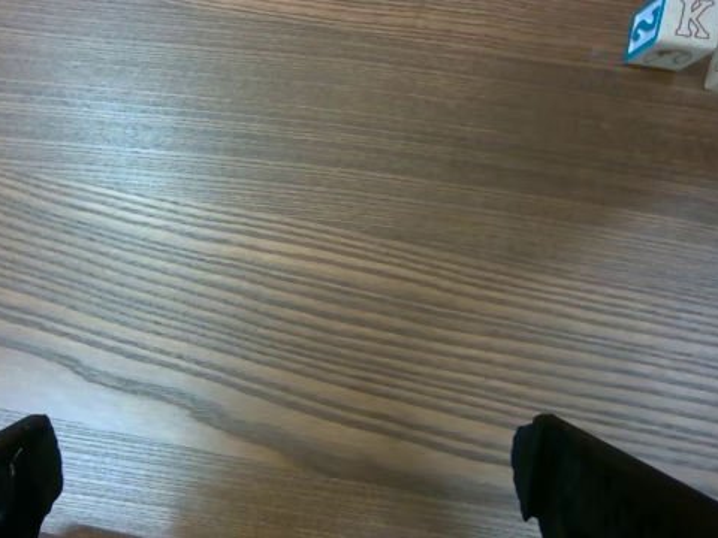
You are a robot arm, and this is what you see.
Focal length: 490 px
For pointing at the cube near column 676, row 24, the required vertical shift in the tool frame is up.
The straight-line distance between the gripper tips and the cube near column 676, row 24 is 0.300 m.
